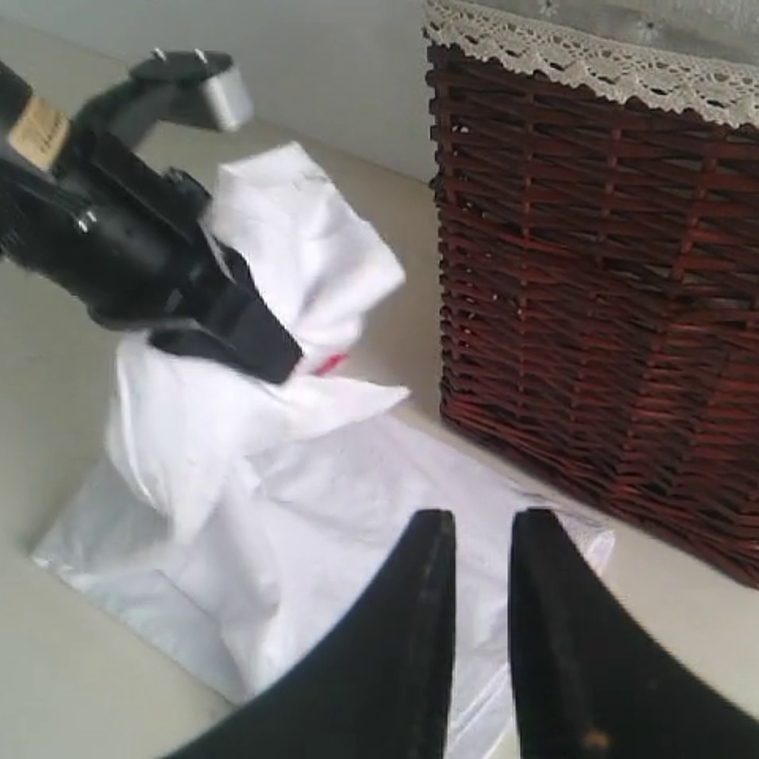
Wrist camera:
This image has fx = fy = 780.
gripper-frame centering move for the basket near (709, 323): 11.3 centimetres to the right / 4.8 centimetres down
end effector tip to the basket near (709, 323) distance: 28.8 centimetres
